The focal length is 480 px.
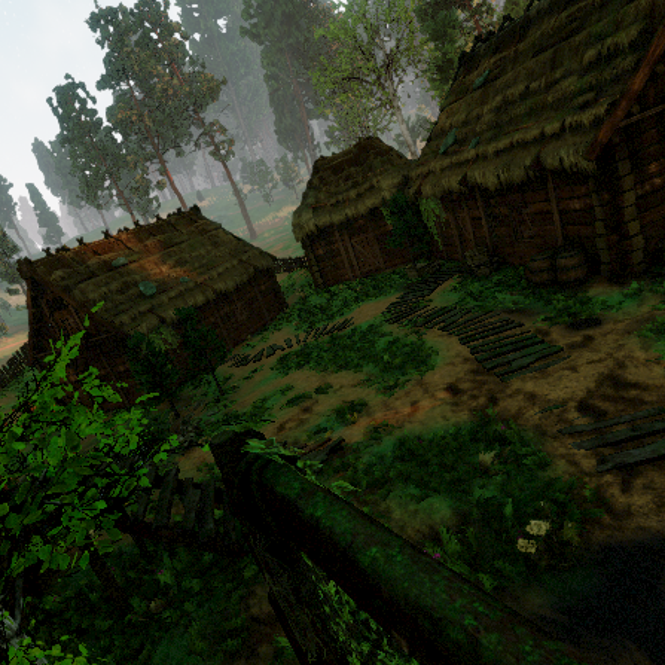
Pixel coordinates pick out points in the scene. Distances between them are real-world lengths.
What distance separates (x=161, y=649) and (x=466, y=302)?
43.7 ft

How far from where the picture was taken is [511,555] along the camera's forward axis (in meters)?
5.74

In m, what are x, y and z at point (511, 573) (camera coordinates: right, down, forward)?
(2.04, 2.81, 5.50)

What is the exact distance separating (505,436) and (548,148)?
9.63m

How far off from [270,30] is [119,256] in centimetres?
7049

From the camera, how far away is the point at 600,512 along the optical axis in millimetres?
5881

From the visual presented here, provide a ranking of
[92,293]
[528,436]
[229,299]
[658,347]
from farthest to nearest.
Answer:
[229,299], [92,293], [658,347], [528,436]

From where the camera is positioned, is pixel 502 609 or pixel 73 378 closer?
pixel 502 609

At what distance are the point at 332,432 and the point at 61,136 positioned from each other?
75582 mm

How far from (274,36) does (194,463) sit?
276 feet

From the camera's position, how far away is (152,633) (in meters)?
5.93

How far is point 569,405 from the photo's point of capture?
8471 millimetres

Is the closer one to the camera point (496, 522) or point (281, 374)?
point (496, 522)

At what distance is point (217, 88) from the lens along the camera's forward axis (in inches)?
2840

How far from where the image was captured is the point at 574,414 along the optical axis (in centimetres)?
820

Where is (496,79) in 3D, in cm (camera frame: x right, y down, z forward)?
(591, -923, 1964)

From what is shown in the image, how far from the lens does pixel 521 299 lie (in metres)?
14.7

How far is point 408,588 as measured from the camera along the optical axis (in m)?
1.43

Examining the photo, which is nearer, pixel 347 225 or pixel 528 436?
pixel 528 436

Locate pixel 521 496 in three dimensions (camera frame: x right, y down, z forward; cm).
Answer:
(245, 218, 636)

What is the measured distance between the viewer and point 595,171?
42.5ft

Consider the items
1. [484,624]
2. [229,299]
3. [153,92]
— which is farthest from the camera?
[153,92]

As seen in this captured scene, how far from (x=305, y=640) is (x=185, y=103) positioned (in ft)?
274
